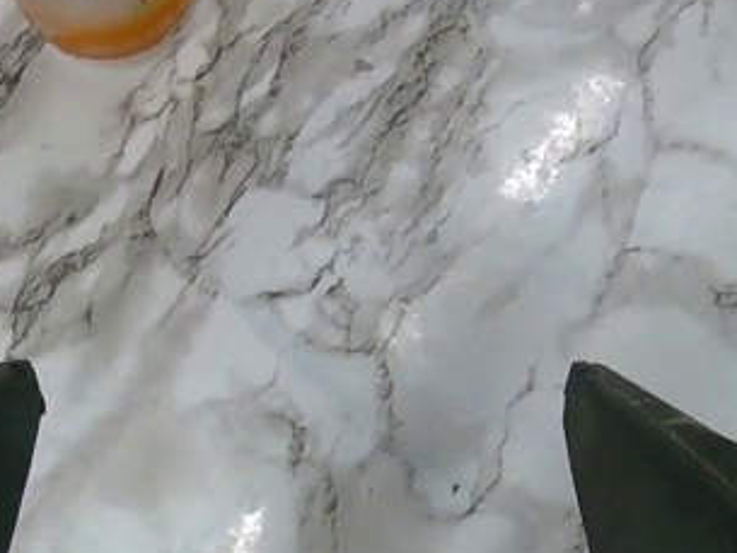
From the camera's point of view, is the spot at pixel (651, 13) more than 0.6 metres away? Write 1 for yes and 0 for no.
0
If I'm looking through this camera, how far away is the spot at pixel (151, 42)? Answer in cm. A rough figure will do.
34 centimetres.
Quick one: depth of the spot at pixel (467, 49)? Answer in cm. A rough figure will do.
35 centimetres.
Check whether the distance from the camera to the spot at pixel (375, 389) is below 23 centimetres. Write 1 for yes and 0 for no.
0
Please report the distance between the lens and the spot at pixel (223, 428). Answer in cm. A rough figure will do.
31 centimetres.
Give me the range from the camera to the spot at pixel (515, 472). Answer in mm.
305 millimetres.
